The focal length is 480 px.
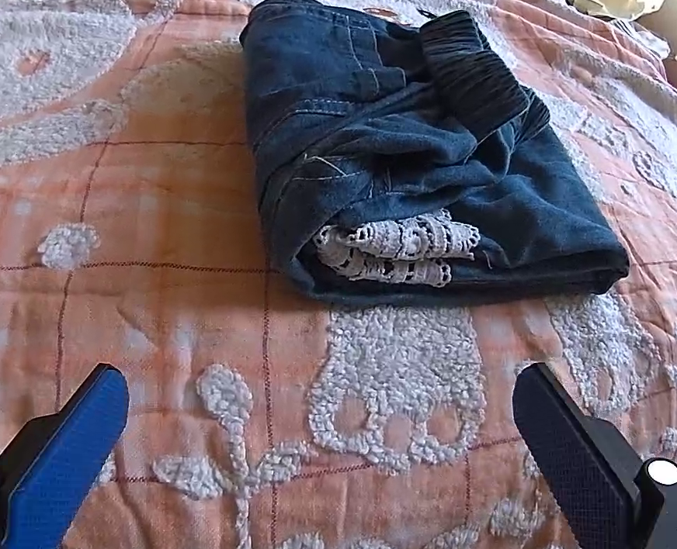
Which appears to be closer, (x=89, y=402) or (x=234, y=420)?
(x=89, y=402)

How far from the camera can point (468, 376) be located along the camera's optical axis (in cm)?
18.6

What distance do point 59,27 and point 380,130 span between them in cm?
26.0

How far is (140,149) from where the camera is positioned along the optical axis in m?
0.21

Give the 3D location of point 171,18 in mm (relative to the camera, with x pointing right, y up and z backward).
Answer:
(-120, 185, -294)

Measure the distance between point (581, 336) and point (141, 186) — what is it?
0.707 ft

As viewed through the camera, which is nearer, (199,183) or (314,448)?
(314,448)

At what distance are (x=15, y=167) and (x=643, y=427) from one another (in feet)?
1.10

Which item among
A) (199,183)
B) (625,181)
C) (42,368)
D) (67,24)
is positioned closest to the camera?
(42,368)

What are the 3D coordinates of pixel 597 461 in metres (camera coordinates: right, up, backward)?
(0.047, -0.035, -0.073)

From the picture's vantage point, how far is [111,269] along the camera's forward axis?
165 millimetres

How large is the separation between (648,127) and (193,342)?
44.6 cm

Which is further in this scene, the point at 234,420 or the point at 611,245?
the point at 611,245

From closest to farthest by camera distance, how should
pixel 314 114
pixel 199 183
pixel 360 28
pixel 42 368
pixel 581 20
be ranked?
1. pixel 42 368
2. pixel 314 114
3. pixel 199 183
4. pixel 360 28
5. pixel 581 20

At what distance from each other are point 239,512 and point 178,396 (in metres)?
0.04

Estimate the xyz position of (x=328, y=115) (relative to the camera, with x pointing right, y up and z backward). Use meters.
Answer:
(-0.004, 0.062, -0.179)

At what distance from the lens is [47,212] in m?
0.17

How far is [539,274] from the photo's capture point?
0.665 ft

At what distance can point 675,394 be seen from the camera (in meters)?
0.21

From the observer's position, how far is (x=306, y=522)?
0.15 metres

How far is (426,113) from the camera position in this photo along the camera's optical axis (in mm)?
187

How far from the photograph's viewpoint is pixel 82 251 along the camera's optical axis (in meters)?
0.17

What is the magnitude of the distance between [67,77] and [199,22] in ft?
0.35
